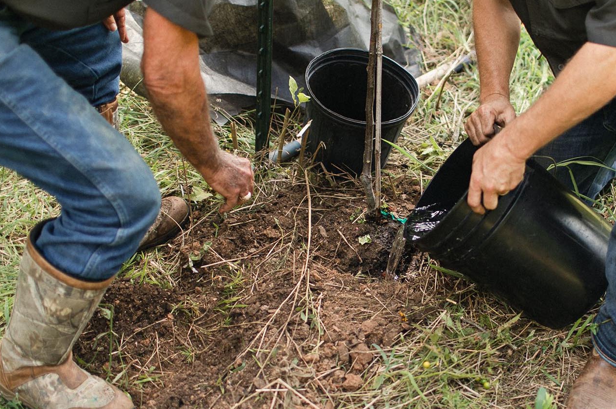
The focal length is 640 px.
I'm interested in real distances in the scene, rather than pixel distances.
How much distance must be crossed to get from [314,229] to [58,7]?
4.00 feet

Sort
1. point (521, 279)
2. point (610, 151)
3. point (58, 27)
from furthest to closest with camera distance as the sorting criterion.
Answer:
1. point (610, 151)
2. point (521, 279)
3. point (58, 27)

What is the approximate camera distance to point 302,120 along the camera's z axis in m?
3.01

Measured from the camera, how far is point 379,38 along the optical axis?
2.17 metres

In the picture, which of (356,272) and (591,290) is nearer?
(591,290)

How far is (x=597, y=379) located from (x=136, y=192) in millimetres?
1464

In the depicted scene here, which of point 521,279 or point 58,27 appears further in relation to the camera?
point 521,279

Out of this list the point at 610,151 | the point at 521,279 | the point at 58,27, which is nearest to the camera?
the point at 58,27

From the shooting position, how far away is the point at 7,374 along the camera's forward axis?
72.6 inches

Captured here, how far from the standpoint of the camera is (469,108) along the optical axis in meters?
3.16

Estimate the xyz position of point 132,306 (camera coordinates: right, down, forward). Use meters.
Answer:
(-0.58, 0.34, 2.16)

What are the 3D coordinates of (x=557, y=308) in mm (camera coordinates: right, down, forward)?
(788, 331, 1961)

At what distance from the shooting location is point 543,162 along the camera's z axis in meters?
2.47

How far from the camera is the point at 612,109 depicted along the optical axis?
2138mm

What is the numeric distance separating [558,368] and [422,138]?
133 centimetres

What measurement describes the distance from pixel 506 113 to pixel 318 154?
2.72 feet

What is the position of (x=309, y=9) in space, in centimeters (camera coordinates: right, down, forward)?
(1, -92, 305)

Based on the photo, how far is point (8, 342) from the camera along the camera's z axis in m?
1.82

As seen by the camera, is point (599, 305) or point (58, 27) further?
point (599, 305)

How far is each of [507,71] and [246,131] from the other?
48.6 inches

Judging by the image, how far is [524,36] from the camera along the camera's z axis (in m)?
3.50

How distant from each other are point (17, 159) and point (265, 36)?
1.23m

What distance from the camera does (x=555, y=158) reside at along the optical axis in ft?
7.85
